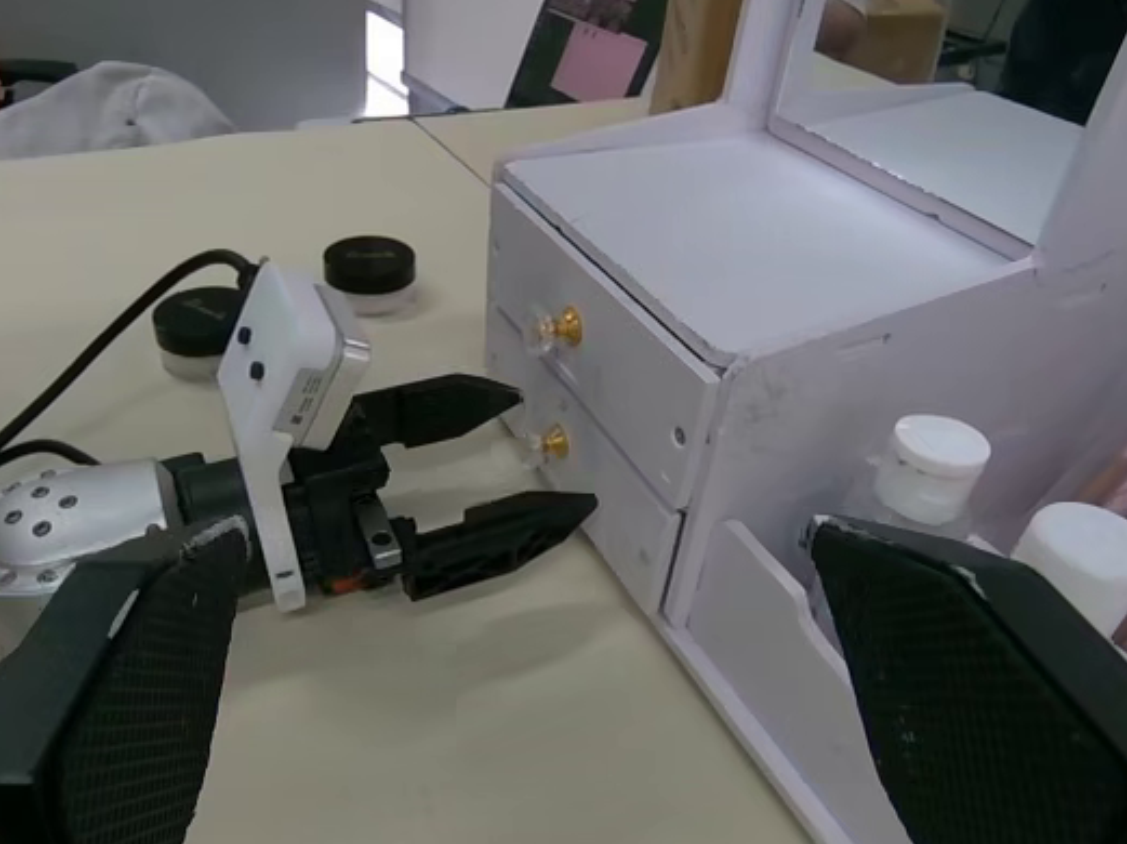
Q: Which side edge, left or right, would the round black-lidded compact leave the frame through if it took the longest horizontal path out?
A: right
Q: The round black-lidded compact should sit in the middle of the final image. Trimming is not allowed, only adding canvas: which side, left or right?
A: left
